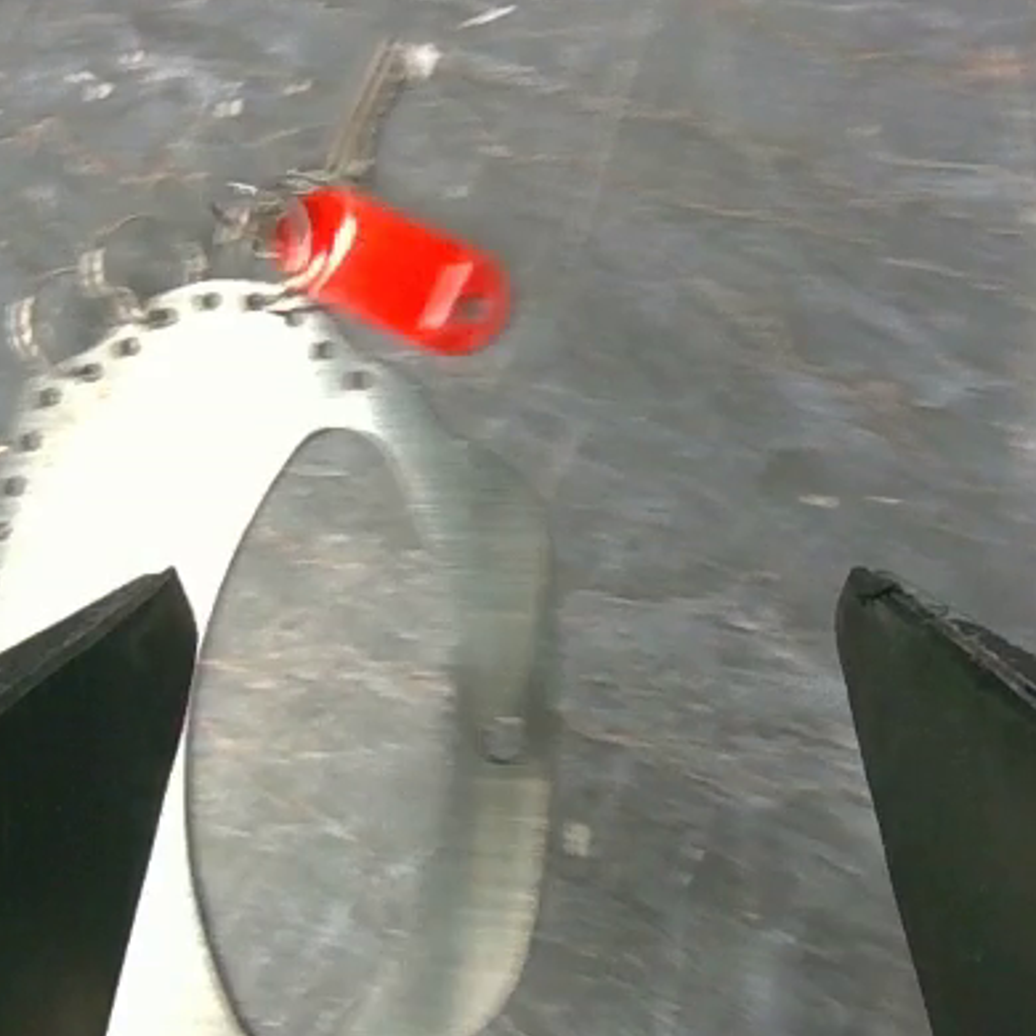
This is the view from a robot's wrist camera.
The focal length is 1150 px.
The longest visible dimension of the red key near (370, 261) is 0.051 m.
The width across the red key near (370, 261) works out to 0.023 m.
